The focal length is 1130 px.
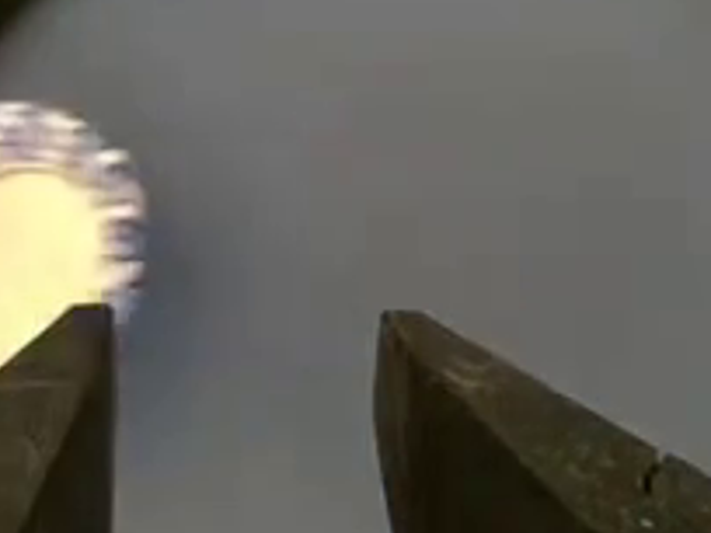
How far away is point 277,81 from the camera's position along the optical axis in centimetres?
49.7

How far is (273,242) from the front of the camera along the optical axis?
0.476 meters

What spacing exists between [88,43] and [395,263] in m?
0.201

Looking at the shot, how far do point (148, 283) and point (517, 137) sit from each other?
16.8 cm

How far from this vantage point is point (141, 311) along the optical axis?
0.489m

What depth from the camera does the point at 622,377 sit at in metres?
0.417

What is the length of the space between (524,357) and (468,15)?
0.143 m

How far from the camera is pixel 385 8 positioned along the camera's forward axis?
48.8 cm

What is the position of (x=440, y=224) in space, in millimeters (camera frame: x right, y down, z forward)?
(31, -17, 454)

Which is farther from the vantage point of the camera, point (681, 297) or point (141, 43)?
point (141, 43)

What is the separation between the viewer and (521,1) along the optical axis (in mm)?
467

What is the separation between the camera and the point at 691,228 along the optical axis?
42.3 centimetres

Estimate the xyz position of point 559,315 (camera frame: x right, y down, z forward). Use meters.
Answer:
(0.070, 0.016, 0.430)

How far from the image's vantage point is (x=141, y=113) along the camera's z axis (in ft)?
1.699

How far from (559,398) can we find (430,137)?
14.99 inches

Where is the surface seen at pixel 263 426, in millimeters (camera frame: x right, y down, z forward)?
(-39, 63, 456)

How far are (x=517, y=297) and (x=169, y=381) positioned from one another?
147 millimetres

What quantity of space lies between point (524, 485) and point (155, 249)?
43.2 cm

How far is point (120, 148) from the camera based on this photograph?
517 mm
